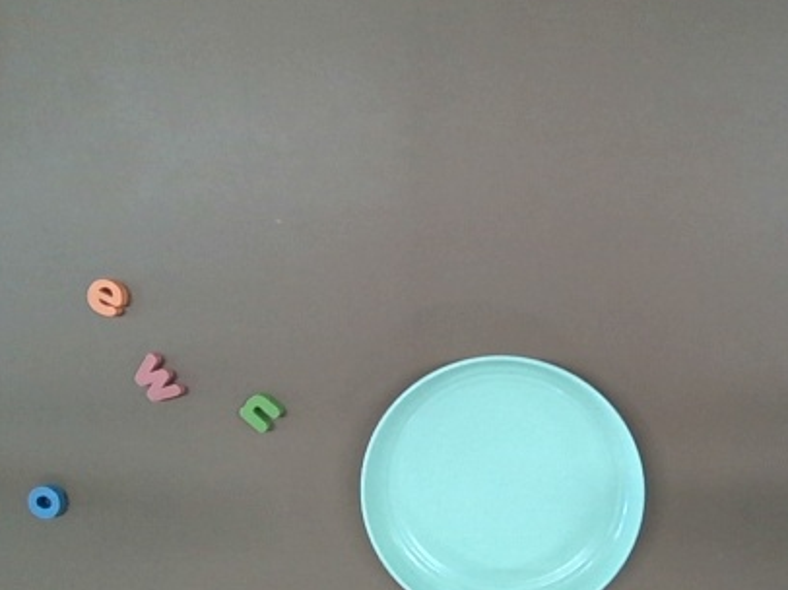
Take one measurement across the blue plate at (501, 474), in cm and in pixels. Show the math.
Physical size ≈ 19.8 cm
Edge pixels: (361, 491), (643, 491)
Apparent size = 643 - 361 = 282 px
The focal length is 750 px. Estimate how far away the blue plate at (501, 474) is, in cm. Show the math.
Distance = focal length · physical size / apparent size = 750 · 19.8 / 282 = 52.7 cm
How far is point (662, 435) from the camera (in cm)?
53.8
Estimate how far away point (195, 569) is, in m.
0.570
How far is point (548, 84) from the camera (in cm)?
50.6
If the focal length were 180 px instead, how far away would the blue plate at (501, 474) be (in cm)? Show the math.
Distance = focal length · physical size / apparent size = 180 · 19.8 / 282 = 12.6 cm
